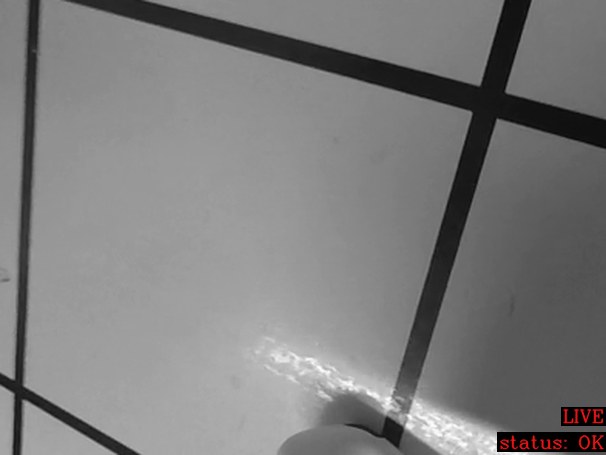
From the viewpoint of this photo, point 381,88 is 10.1 cm away.
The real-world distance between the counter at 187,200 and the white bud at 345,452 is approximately 5.8 cm.
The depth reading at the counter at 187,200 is 12.6 cm.
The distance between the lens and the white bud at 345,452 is 10.9 cm.
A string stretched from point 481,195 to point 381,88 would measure 2.4 cm.
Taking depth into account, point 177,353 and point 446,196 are 7.0 cm apart.
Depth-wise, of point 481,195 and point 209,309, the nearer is point 481,195.
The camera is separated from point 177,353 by 13.5 cm.
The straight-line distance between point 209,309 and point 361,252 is 3.8 cm.
